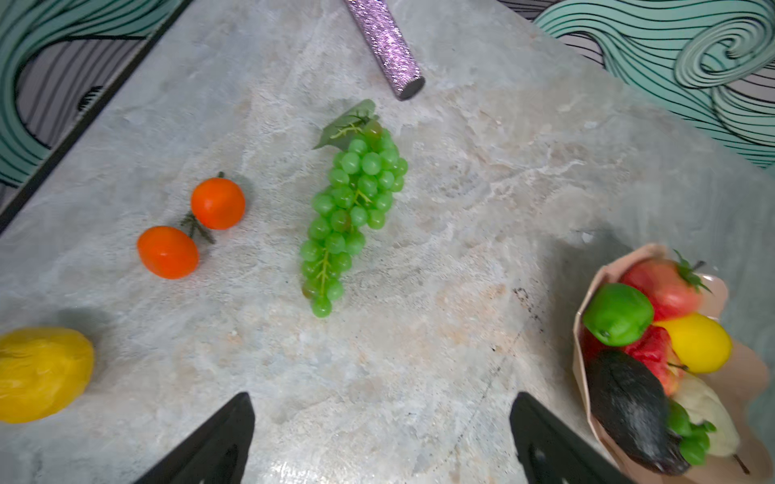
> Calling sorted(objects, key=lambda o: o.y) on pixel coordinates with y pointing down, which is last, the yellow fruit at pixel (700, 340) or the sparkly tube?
The yellow fruit.
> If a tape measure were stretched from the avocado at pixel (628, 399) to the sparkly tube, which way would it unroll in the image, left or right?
Left.
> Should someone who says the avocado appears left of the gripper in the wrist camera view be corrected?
Yes.
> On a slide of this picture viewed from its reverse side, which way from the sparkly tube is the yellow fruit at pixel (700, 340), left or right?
Left.
